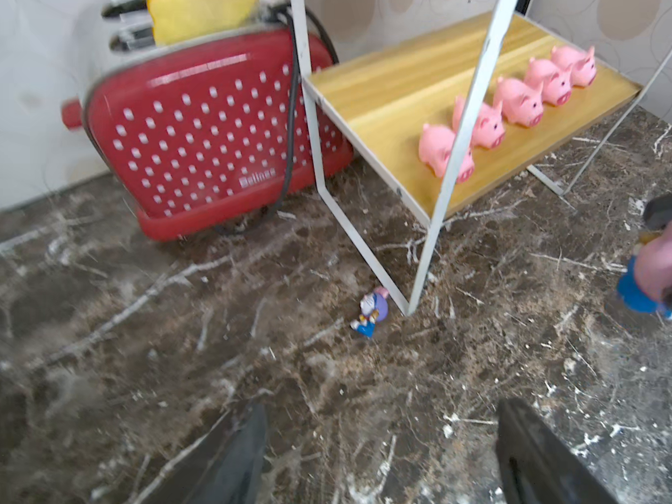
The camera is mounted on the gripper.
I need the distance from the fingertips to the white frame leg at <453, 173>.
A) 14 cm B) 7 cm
A
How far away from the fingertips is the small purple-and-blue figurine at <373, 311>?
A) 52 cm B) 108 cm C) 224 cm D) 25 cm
D
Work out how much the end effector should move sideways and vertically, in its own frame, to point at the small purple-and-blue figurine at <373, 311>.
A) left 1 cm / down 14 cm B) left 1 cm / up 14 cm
A
